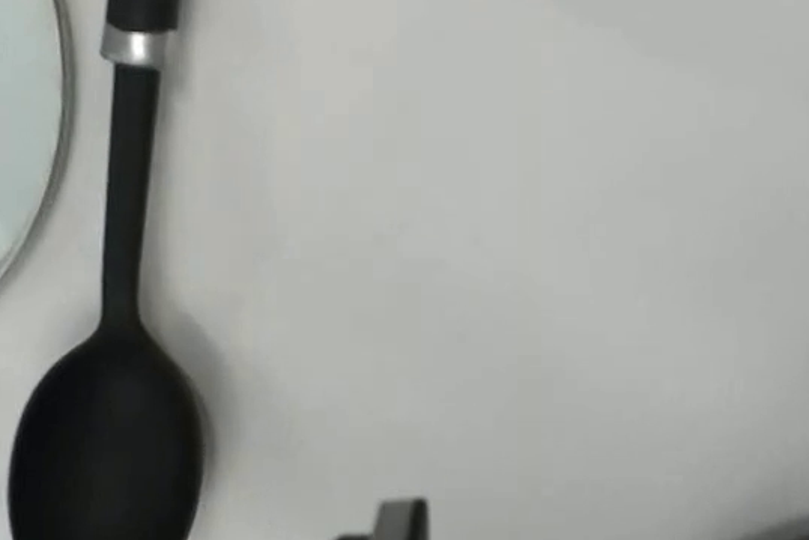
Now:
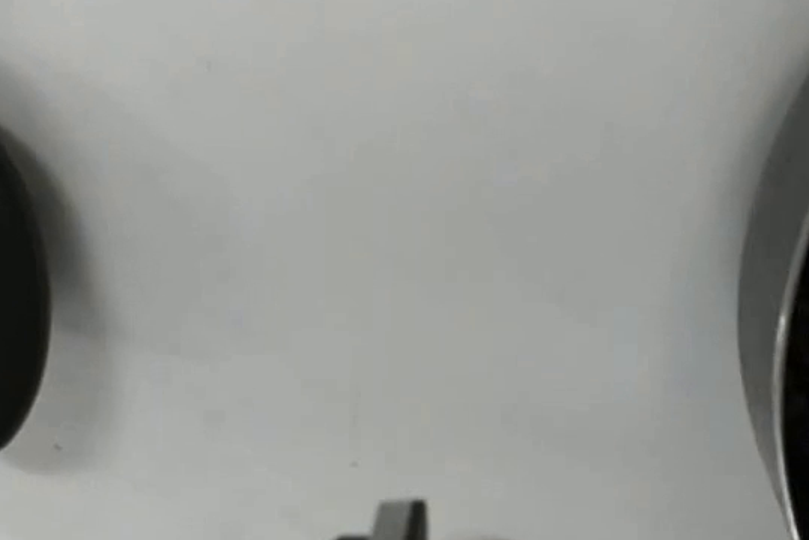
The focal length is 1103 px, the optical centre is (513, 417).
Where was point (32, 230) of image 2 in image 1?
[193, 478]
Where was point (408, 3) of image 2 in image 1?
[516, 425]
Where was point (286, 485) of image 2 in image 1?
out of view
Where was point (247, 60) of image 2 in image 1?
[390, 413]
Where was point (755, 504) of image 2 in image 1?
out of view
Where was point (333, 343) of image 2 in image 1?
out of view
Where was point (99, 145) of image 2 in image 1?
[258, 421]
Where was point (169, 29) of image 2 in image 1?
[345, 373]
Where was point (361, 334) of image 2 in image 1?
out of view
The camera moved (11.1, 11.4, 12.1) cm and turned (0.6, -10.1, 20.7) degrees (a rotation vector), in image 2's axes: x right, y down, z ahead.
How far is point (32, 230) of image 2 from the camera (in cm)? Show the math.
In image 1: (193, 478)
Lens distortion: small
With the camera's turn undone = (193, 478) rotated by (-0.6, 10.1, -20.7) degrees = (434, 559)
Parallax in x = 434 - 32 = 402 px
Pixels from centre = 434 - 513 = -79 px
Depth = (focal length × move right - pixels from centre × move ahead) / parallax = (1103 × 11.1 - (-79) × 12.1) / 402 = (12243.3 - (-955.9)) / 402 = 13199.2 / 402 = 32.8 cm
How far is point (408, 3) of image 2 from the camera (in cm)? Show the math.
In image 1: (516, 425)
Lens distortion: small
With the camera's turn undone = (516, 425) rotated by (-0.6, 10.1, -20.7) degrees = (713, 400)
Parallax in y = 400 - 3 = 397 px
Pixels from centre = 400 - 417 = -17 px
Depth = (focal length × move down - pixels from centre × move ahead) / parallax = (1103 × 11.4 - (-17) × 12.1) / 397 = (12574.2 - (-205.7)) / 397 = 12779.9 / 397 = 32.2 cm
